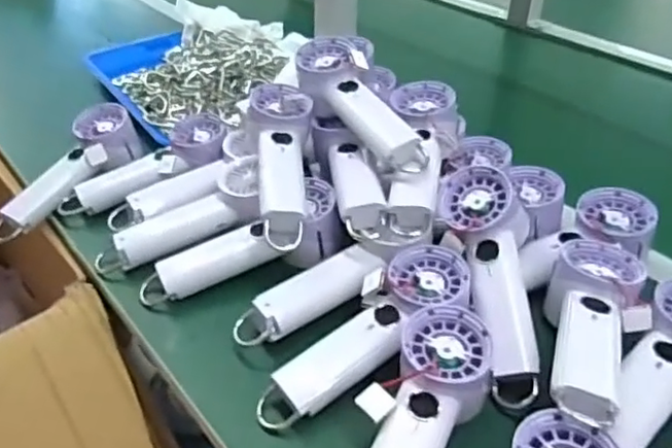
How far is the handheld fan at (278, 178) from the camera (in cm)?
60.5
